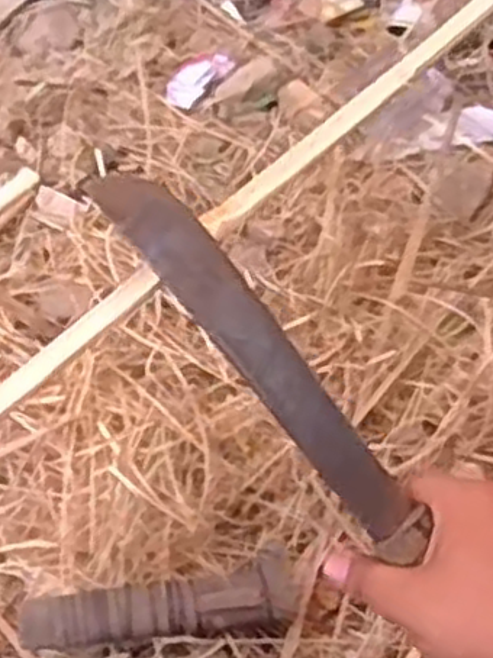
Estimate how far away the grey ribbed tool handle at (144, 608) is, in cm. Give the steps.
Edge pixels: (19, 615), (303, 590)
Actual size ≈ 24.6 cm
Size in the image = √((303 − 19)² + (615 − 590)²) = 285 px
Focal length ≈ 960 px
Distance from the camera = focal length × actual size / size in the image = 960 × 24.6 / 285 = 82.9 cm
